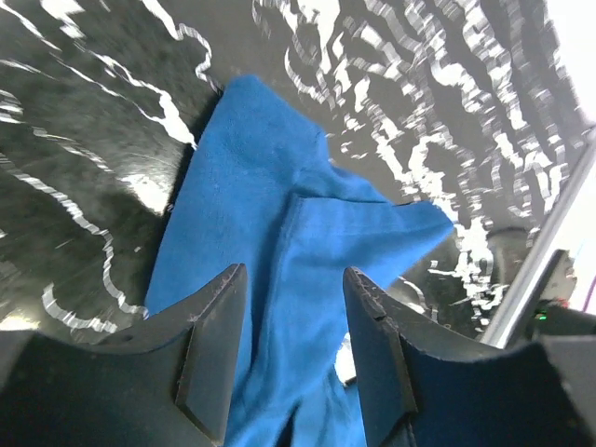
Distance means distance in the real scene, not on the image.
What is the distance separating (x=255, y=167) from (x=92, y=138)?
83 mm

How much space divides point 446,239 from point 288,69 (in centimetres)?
21.0

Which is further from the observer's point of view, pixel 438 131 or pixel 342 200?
pixel 438 131

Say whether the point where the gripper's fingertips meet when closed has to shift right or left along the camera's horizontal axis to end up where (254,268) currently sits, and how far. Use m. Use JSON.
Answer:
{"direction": "left", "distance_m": 0.024}

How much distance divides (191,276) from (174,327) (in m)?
0.118

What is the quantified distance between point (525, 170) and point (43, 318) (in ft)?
1.457

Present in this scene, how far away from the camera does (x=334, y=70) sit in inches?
9.78

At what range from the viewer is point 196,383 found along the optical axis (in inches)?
3.06

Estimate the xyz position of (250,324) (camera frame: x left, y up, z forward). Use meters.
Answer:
(0.028, -0.056, 0.207)

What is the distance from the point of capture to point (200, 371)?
0.081 m

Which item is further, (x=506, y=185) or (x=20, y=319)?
(x=506, y=185)

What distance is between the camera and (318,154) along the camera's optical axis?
225mm

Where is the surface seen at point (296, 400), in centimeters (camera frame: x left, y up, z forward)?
(0.2, -10.2, 21.1)

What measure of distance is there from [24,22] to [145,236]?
0.360 feet

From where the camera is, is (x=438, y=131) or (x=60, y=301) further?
(x=438, y=131)

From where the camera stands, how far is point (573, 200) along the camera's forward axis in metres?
0.459

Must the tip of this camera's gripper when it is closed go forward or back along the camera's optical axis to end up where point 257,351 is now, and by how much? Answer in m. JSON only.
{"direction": "forward", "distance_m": 0.056}

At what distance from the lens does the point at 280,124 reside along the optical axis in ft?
0.673

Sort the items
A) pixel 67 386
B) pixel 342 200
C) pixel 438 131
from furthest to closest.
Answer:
pixel 438 131
pixel 342 200
pixel 67 386

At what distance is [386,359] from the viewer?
80 millimetres

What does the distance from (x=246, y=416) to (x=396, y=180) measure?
0.659ft

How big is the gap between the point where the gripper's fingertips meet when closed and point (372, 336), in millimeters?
59

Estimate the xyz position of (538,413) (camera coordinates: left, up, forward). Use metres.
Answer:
(-0.024, -0.018, 0.036)

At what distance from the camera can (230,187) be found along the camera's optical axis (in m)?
0.202

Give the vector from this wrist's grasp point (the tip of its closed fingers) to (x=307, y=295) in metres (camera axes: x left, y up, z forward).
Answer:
(-0.007, -0.022, 0.071)

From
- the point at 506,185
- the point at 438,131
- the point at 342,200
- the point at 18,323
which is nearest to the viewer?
the point at 18,323

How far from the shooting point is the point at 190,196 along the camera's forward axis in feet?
0.637
